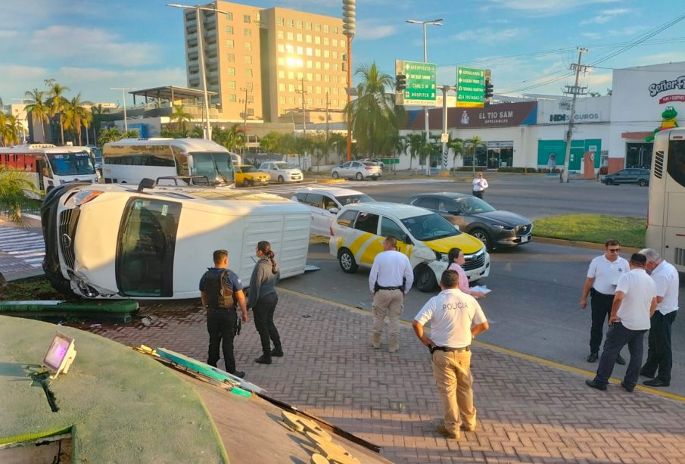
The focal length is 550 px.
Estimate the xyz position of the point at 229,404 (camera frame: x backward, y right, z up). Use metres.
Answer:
(-3.22, -0.67, -1.02)

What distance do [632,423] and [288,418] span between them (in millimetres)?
4175

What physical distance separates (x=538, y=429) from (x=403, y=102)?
33.6 meters

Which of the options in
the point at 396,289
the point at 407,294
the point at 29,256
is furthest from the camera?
the point at 29,256

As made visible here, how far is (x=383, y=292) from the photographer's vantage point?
7590 mm

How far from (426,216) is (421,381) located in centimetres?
590

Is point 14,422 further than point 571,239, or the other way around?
point 571,239

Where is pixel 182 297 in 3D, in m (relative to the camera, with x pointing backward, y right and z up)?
(-9.73, -2.85, -1.16)

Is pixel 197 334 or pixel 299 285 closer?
pixel 197 334

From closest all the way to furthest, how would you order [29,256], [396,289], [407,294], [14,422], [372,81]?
1. [14,422]
2. [396,289]
3. [407,294]
4. [29,256]
5. [372,81]

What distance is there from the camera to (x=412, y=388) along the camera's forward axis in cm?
653

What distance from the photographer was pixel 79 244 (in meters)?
8.62

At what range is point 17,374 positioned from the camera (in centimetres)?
254

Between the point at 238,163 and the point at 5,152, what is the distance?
18.1 metres

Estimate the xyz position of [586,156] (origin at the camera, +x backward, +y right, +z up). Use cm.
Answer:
(-4791, 2147, 665)

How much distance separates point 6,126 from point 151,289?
72508mm

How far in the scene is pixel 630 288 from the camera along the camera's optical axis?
6.09 m

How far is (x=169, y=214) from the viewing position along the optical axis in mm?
9375

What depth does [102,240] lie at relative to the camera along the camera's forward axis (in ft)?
28.9

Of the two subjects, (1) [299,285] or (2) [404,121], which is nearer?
(1) [299,285]

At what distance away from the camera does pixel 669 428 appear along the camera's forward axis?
555 centimetres

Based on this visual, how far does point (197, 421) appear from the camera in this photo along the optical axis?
7.64ft

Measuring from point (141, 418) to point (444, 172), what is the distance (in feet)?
165
